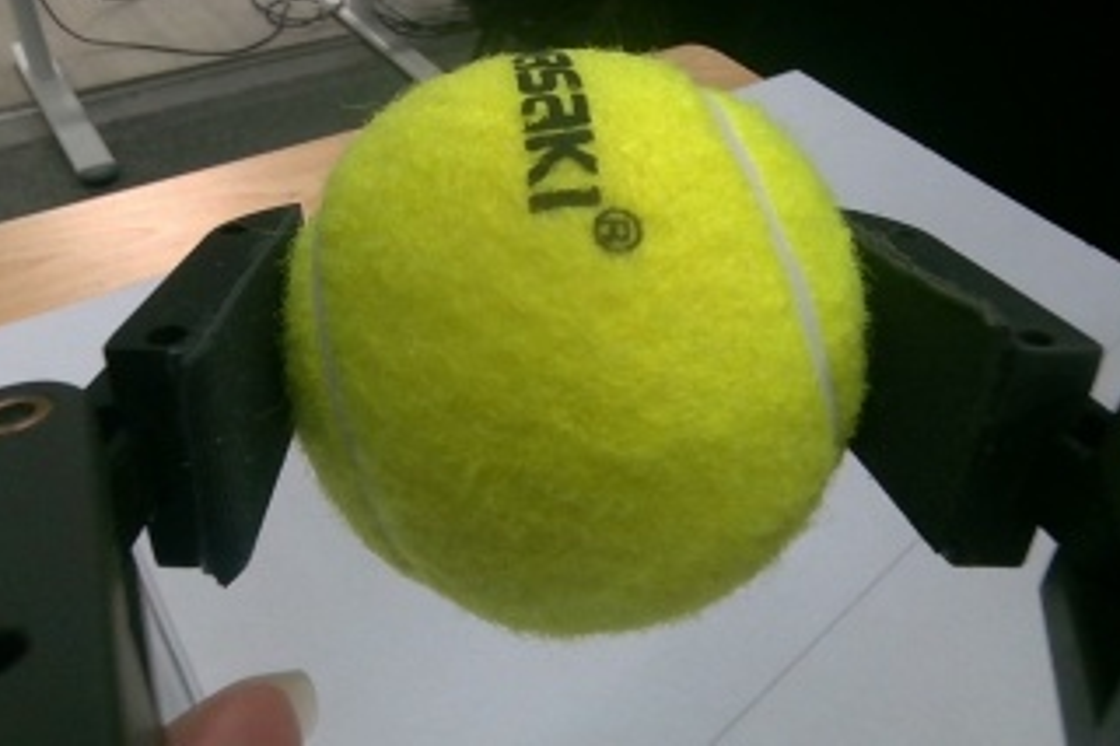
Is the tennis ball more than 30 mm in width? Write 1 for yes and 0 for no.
1
